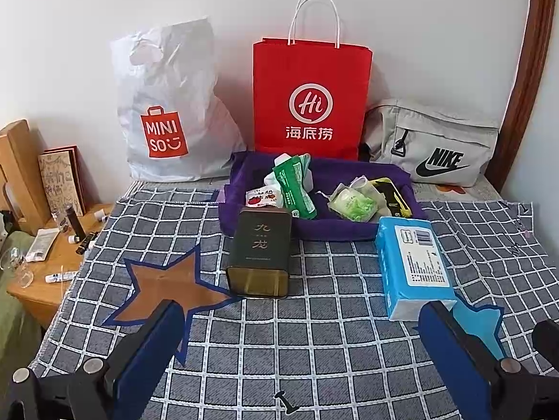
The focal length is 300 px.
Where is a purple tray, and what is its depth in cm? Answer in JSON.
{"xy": [235, 193], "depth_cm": 50.7}
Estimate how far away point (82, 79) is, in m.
0.550
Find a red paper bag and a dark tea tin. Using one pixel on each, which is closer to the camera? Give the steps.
Red paper bag: at (311, 98), depth ≈ 54.4 cm
Dark tea tin: at (259, 251), depth ≈ 37.6 cm
Depths: 37.6 < 54.4
Closer: dark tea tin
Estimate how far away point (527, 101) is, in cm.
61.1
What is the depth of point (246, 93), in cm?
64.1
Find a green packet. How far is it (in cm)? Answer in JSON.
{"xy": [294, 186], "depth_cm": 51.0}
